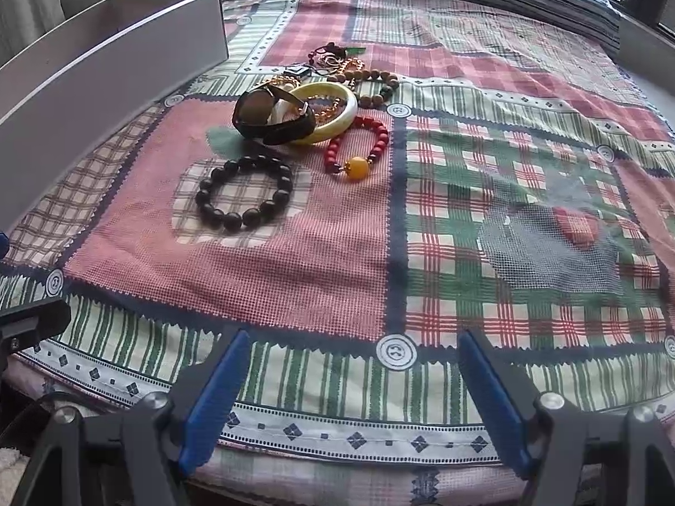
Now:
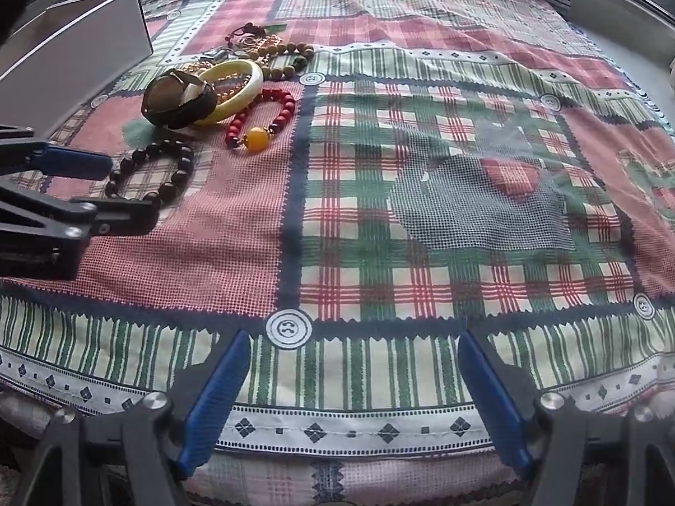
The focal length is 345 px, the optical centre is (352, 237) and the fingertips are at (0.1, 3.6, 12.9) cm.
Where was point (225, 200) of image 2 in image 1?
[330, 225]
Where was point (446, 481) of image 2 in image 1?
[517, 485]
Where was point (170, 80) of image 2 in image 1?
[262, 94]
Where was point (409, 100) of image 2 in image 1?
[489, 143]
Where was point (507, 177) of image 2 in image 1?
[574, 227]
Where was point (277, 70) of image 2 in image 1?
[365, 98]
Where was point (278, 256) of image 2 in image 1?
[385, 285]
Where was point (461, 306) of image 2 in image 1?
[536, 339]
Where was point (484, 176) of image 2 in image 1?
[556, 224]
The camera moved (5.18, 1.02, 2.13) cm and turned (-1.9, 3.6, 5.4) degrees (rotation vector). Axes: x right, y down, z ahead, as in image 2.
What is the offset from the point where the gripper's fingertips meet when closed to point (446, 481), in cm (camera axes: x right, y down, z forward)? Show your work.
Match in image 1: (517, 485)
Lens distortion: too large to triangulate
Depth ≈ 12.7 cm
Right of the camera ≈ 4.4 cm
Down from the camera ≈ 11.4 cm
Offset = (right, down, depth) - fingertips = (4.4, 11.4, 12.7) - (0.1, 3.6, 12.9) = (4.3, 7.8, -0.2) cm
If I closed now, would that point be between the fingertips? no
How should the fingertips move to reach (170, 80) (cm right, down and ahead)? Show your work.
Match in image 1: (262, 94)
Lens distortion: too large to triangulate
Depth ≈ 24.9 cm
Right of the camera ≈ -16.0 cm
Down from the camera ≈ -13.7 cm
Offset = (right, down, depth) - fingertips = (-16.0, -13.7, 24.9) - (0.1, 3.6, 12.9) = (-16.1, -17.3, 12.0) cm
If I closed now, would that point be between the fingertips? no
